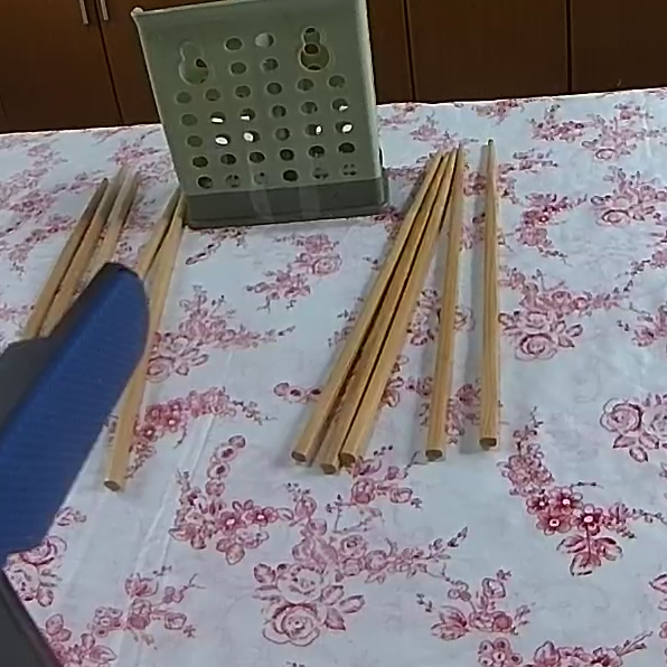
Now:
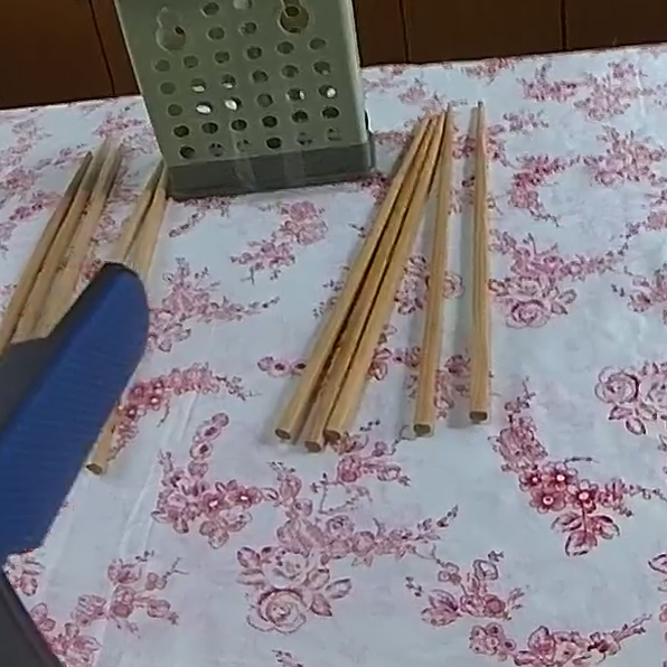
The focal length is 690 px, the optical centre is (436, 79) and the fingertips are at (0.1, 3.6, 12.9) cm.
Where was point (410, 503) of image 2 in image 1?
[421, 524]
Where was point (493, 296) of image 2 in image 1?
[503, 329]
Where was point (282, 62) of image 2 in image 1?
[301, 98]
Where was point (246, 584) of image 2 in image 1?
[262, 599]
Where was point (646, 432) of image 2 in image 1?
[648, 460]
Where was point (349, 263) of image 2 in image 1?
[363, 295]
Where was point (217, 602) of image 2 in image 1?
[233, 616]
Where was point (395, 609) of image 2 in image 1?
[406, 624]
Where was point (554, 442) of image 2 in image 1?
[560, 468]
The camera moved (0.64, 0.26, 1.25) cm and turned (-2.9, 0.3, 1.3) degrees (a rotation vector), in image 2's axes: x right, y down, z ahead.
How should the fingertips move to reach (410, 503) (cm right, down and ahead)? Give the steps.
Same point in image 1: (421, 524)
Lens distortion: too large to triangulate
Depth by eye ≈ 20.8 cm
Right of the camera ≈ -0.9 cm
Down from the camera ≈ 14.8 cm
From the fingertips = (right, down, depth) - fingertips = (-0.9, 14.8, 20.8) - (0.1, 3.6, 12.9) = (-1.0, 11.2, 7.9) cm
Between the fingers? no
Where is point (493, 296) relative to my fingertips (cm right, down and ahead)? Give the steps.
Same point in image 1: (503, 329)
Lens distortion: too large to triangulate
Depth by eye ≈ 30.6 cm
Right of the camera ≈ 2.6 cm
Down from the camera ≈ 10.0 cm
From the fingertips = (right, down, depth) - fingertips = (2.6, 10.0, 30.6) - (0.1, 3.6, 12.9) = (2.5, 6.4, 17.7) cm
Between the fingers? no
